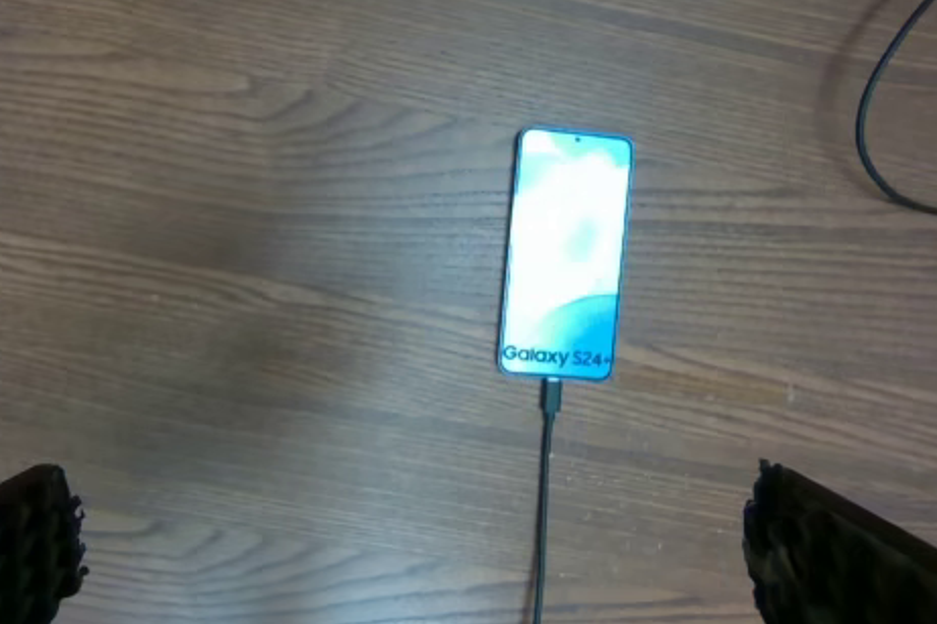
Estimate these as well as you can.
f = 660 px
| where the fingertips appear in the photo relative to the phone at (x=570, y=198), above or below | below |
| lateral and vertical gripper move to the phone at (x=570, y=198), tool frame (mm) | 112 to the right, then 71 down |
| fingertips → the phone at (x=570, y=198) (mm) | 354 |
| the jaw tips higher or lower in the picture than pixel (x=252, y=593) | higher |
